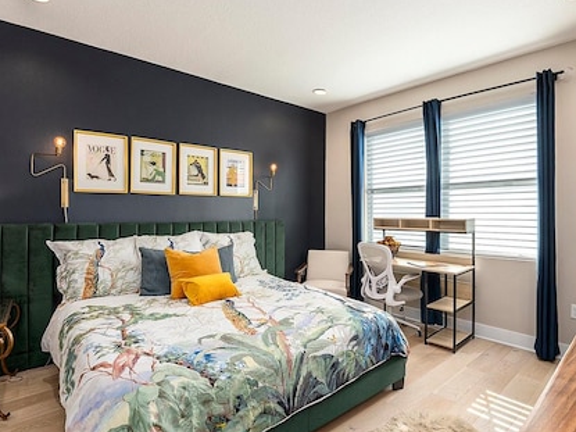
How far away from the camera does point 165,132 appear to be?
3.51 metres

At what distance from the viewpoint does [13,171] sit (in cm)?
273

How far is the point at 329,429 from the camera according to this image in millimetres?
2059

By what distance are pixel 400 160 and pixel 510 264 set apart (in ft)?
5.35

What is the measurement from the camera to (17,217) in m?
2.74

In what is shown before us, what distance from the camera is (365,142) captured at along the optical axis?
4.53m

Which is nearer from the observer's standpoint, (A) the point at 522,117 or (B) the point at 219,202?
(A) the point at 522,117

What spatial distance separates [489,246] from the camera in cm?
344

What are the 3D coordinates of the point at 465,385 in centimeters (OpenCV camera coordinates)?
(133, 127, 254)

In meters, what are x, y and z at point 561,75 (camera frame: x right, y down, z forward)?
(2.34, -1.20, 2.98)

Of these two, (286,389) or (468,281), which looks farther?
(468,281)

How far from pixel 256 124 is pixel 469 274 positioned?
2.94 meters

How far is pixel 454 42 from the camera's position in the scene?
2.94m

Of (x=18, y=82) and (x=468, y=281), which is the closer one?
(x=18, y=82)

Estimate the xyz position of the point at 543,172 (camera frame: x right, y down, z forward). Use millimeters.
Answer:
(2195, -367, 2970)

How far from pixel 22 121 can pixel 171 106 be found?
1257 mm

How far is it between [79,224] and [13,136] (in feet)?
2.68

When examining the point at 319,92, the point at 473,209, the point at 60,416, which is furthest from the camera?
the point at 319,92

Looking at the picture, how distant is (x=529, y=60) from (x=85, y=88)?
3.96 m

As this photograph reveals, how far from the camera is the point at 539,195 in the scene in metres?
3.00

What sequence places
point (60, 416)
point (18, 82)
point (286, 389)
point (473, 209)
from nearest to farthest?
1. point (286, 389)
2. point (60, 416)
3. point (18, 82)
4. point (473, 209)

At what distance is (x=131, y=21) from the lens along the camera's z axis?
8.73ft

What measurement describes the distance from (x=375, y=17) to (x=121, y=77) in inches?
90.0
